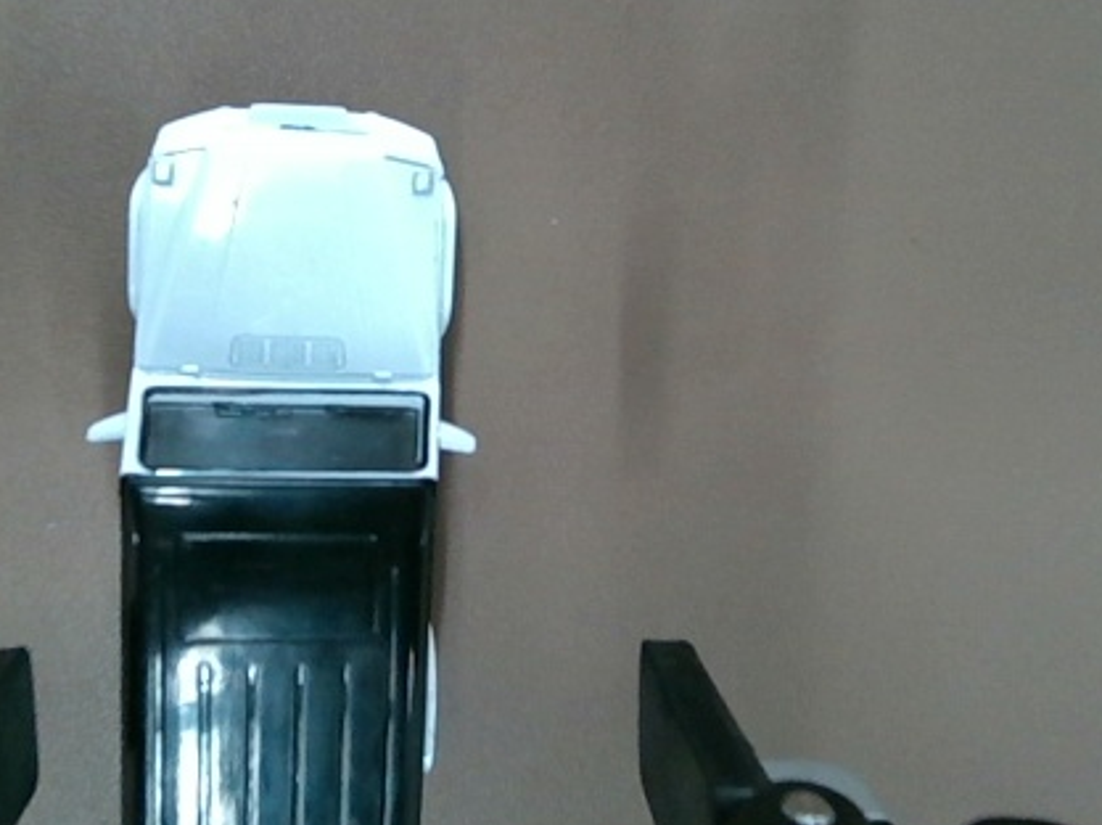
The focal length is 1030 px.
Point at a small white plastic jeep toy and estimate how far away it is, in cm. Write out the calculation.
Position in the image: (292, 400)
Endpoints: (119, 499), (436, 504)
Span in pixels = sqrt((436 - 119)^2 + (504 - 499)^2) = 317 px
True span: about 4.3 cm
Depth = focal length * true span / span in pixels = 1030 * 4.3 / 317 = 14.0 cm
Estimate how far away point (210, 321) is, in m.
0.15
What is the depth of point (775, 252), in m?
0.19
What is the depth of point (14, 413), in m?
0.18
